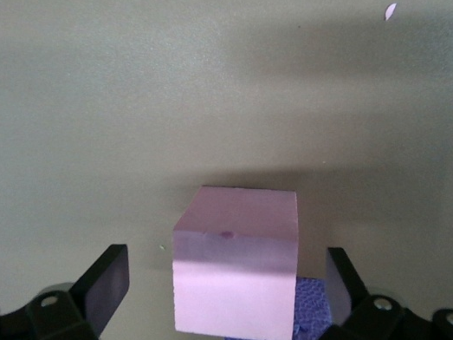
**Question:** For a straight-on approach to the pink block near <235, 271>, what lateral and vertical repositioning does the gripper need first? (Unit: m) Reply in plain English.
**Answer:** Roughly 0.004 m right and 0.004 m down.

